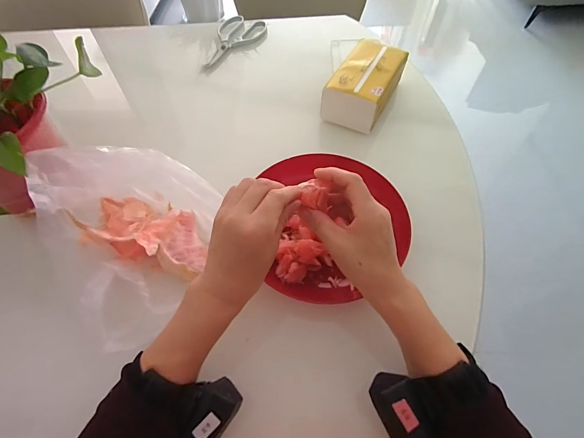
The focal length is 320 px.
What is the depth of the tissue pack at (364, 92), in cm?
54.5
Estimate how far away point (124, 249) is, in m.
0.345
